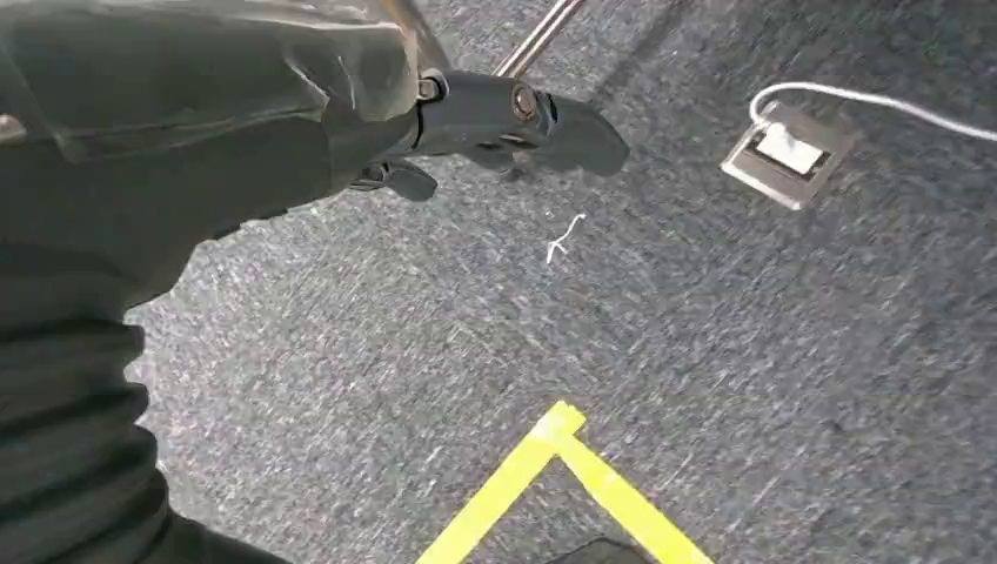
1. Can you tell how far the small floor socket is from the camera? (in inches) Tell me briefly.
From the lens, the small floor socket is about 12.9 inches away.
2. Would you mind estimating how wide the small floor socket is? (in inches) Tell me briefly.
A grasp on the small floor socket requires a jaw opening of about 2.3 inches.
